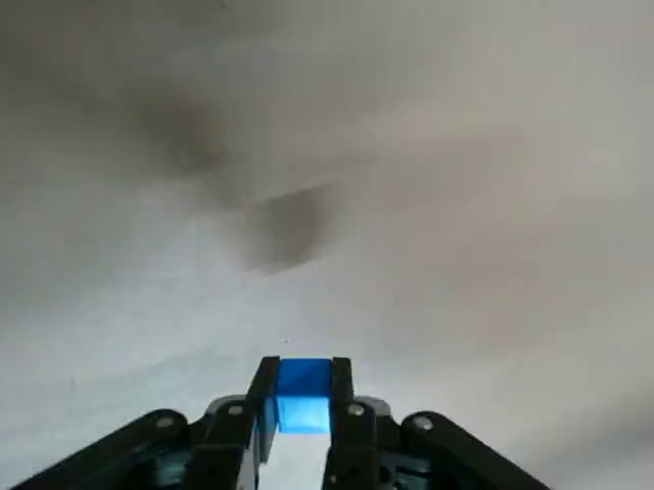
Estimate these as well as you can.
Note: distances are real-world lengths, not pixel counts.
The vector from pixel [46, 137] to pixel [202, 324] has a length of 93 millimeters.
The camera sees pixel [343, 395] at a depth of 120 millimeters.
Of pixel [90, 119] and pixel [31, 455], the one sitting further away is pixel [31, 455].
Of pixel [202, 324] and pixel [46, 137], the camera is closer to pixel [46, 137].
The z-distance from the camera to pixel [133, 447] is 93 millimeters.
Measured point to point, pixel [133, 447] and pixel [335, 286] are 109 millimeters apart.
